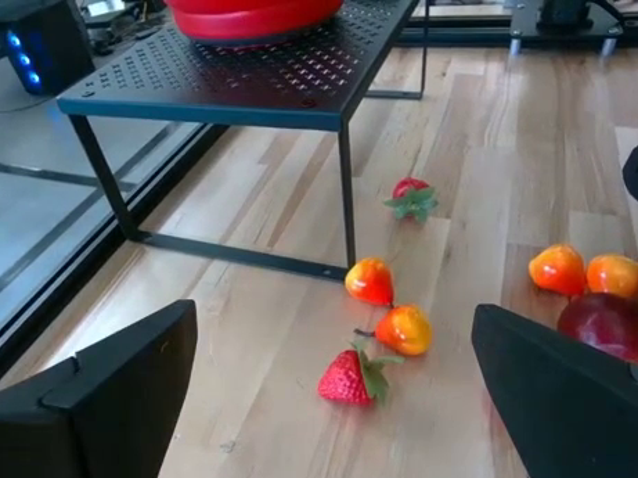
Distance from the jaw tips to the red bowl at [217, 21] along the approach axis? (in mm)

264 mm

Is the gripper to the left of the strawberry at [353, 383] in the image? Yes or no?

yes

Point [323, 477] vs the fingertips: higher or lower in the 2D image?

lower

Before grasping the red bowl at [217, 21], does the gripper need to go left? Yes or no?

yes

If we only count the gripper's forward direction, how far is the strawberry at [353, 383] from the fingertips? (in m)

0.116 m

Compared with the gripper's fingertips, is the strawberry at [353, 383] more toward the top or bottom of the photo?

bottom

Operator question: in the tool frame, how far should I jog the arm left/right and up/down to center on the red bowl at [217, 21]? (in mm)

70 mm left, 103 mm up

